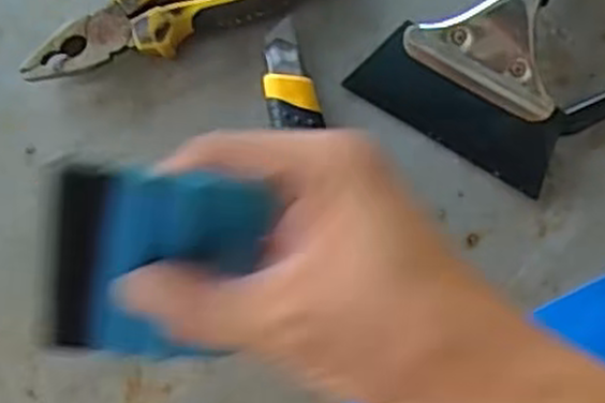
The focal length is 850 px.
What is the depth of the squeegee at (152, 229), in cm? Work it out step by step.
Edge pixels: (53, 216), (277, 216)
Physical size ~ 7.6 cm
Apparent size = 277 - 53 = 224 px
Depth = focal length * physical size / apparent size = 850 * 7.6 / 224 = 28.8 cm
